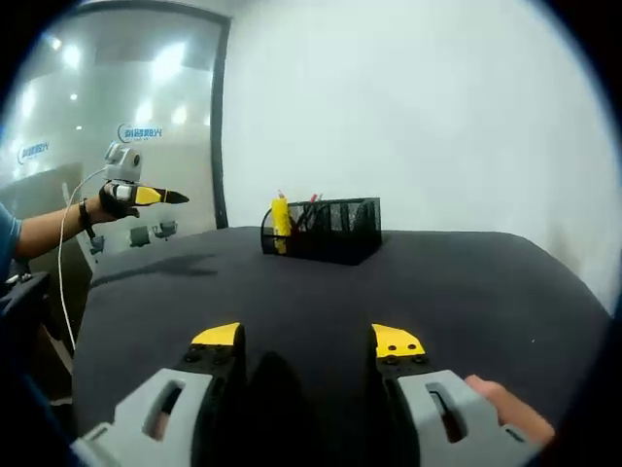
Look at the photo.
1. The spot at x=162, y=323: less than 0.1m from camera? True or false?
false
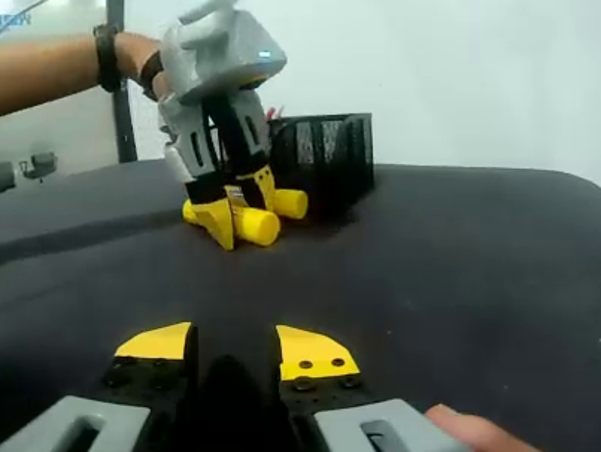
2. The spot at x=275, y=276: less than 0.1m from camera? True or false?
false
